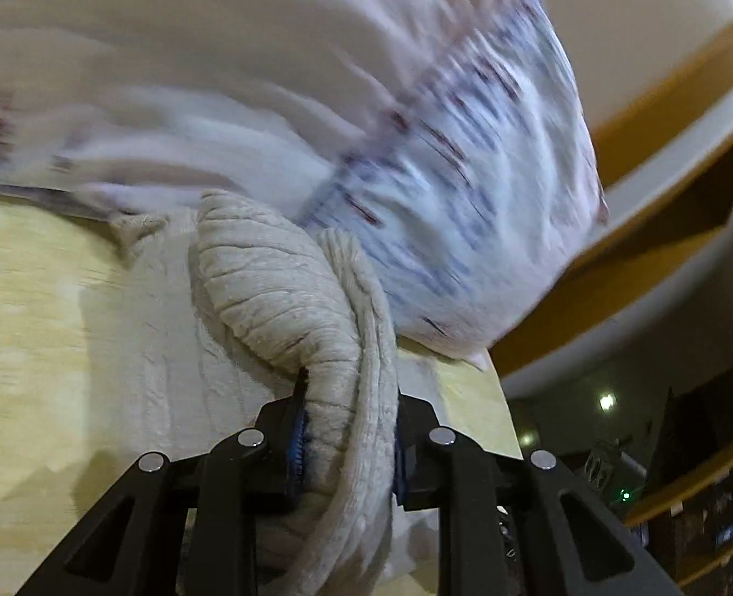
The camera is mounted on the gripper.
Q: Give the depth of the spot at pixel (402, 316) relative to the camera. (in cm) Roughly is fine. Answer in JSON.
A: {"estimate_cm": 33}
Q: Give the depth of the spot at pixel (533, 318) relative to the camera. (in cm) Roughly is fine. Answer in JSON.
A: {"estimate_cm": 165}
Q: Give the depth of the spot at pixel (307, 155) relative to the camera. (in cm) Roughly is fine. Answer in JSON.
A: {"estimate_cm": 21}
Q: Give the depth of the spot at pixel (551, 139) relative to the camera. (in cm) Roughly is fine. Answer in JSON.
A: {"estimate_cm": 28}
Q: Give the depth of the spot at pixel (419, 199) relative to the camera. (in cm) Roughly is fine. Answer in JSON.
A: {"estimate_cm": 25}
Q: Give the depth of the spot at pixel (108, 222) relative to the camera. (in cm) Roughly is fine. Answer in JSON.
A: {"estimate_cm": 16}
